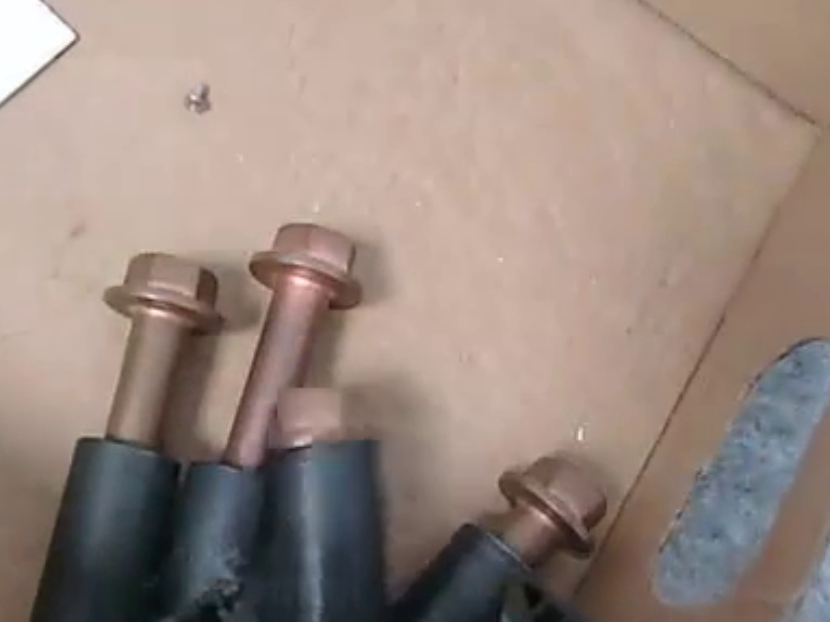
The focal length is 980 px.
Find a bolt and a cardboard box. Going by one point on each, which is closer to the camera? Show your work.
Bolt: pixel (165, 297), depth ≈ 16.5 cm
Cardboard box: pixel (633, 159), depth ≈ 20.1 cm
Compare the depths: 16.5 < 20.1
Closer: bolt
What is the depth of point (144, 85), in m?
0.18
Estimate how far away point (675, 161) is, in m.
0.20
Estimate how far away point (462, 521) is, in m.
0.18
